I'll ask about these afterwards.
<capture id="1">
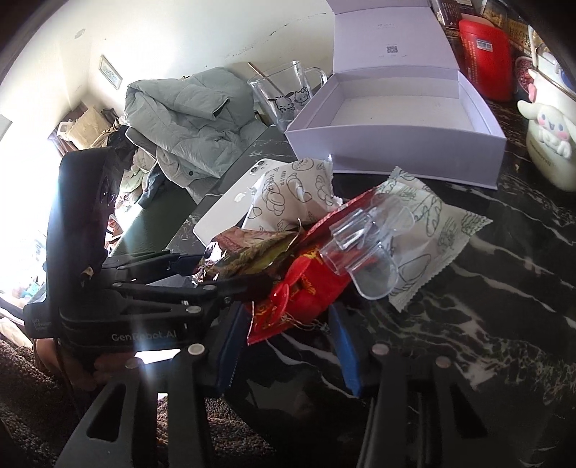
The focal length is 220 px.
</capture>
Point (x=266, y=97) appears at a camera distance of 262 mm.
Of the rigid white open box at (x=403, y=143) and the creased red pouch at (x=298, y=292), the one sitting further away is the rigid white open box.
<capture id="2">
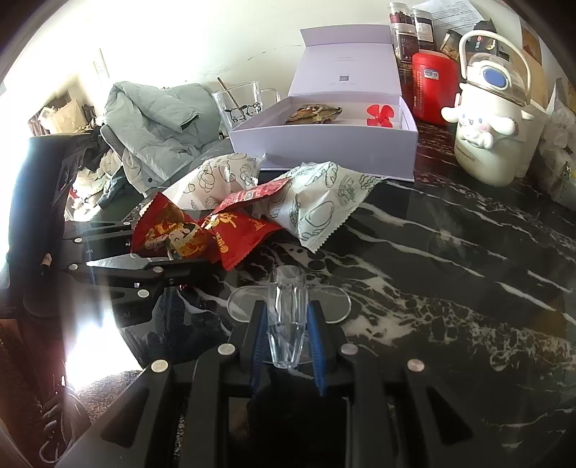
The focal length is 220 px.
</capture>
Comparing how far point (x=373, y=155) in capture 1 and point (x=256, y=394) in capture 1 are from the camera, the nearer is point (x=256, y=394) in capture 1.
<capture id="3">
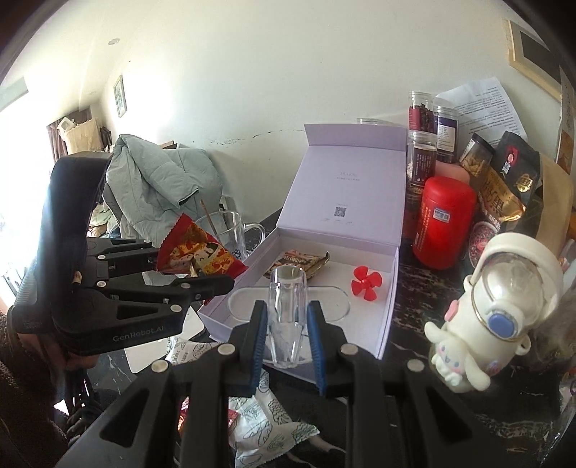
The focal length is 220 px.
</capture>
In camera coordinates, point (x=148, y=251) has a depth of 167 mm.
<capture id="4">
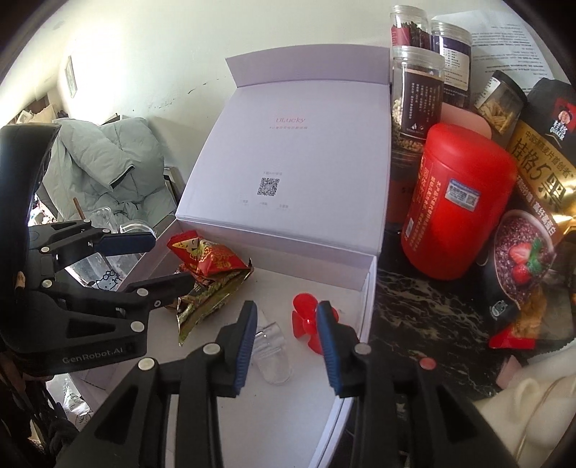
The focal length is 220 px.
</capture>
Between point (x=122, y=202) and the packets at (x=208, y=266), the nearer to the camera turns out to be the packets at (x=208, y=266).
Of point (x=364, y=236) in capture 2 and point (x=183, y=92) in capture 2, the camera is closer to point (x=364, y=236) in capture 2.
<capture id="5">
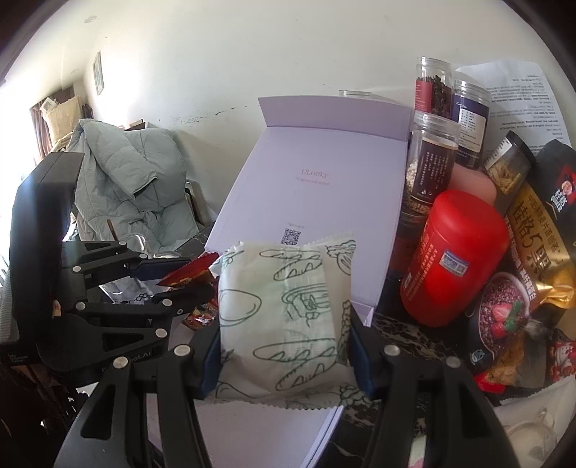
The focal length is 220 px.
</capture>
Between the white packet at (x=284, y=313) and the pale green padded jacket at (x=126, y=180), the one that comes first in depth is the white packet.
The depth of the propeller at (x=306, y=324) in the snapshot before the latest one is 169 mm.
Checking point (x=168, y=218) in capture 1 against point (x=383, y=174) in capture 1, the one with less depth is point (x=383, y=174) in capture 1.
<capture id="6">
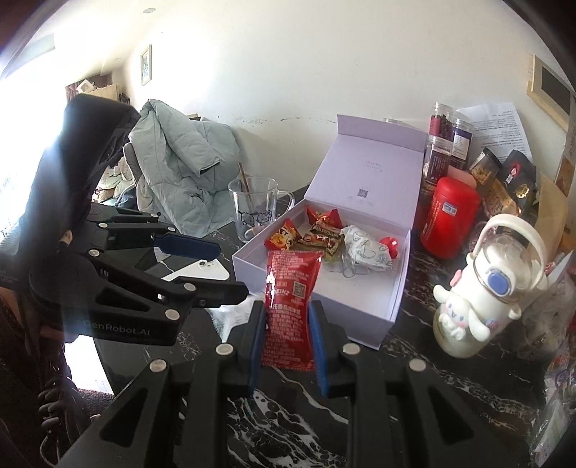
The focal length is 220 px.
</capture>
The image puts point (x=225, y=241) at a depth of 425 mm.
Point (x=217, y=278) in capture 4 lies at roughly 193 mm from the camera.
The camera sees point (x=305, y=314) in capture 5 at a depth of 86 mm.
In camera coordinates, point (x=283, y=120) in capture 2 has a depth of 365 mm.
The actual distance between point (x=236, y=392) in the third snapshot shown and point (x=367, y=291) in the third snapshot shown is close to 284 mm.
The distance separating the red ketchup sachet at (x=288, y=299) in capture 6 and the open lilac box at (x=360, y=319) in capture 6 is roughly 144 mm.
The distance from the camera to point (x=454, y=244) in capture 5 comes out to 163 mm.
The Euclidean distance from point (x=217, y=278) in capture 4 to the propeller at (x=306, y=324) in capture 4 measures 88 mm.
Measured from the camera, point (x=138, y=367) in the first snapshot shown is 61 mm away.
